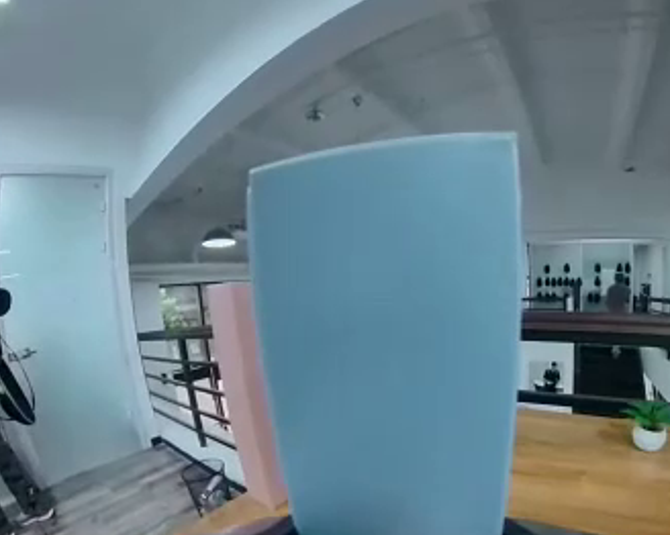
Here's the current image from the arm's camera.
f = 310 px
Need to know how much deeper point (213, 211) is than point (311, 123). -> It's 1.79 m deeper.
Need to know how much deeper point (135, 458) is than point (199, 109). -> It's 0.35 m deeper.
dist point (560, 111) to point (135, 458)? -> Close to 6.28 m.
